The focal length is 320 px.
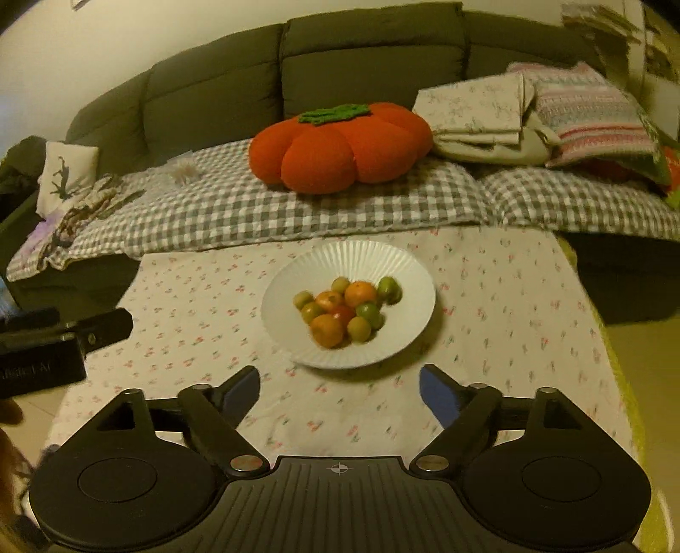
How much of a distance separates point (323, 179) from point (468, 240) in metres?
0.25

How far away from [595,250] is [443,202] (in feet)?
1.14

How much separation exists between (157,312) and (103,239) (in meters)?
0.37

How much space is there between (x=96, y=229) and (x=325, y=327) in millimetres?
764

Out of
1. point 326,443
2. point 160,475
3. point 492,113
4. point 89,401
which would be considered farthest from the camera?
point 492,113

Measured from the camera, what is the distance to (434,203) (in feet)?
1.67

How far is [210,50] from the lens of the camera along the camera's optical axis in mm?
822

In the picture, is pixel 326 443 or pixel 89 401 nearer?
pixel 326 443

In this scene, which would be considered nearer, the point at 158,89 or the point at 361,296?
the point at 361,296

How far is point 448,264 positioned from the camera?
455 mm

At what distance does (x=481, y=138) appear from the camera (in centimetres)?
55.6

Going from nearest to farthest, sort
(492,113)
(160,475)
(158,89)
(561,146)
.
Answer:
(160,475) < (561,146) < (492,113) < (158,89)

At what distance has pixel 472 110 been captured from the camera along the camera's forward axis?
0.58 metres

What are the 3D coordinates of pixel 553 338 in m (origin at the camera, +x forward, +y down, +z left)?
(0.326, 0.054, -0.263)

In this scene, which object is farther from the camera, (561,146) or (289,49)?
(289,49)

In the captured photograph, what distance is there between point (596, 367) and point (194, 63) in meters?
1.38

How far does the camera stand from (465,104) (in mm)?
601

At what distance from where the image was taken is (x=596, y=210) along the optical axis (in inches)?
17.74

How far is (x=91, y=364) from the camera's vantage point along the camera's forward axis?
401 mm

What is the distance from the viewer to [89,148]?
898mm

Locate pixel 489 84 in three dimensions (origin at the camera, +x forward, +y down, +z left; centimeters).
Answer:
(57.0, -49.8, -35.1)

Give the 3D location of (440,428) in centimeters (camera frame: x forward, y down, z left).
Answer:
(28.4, 13.3, -9.8)

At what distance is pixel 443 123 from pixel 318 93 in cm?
45.1
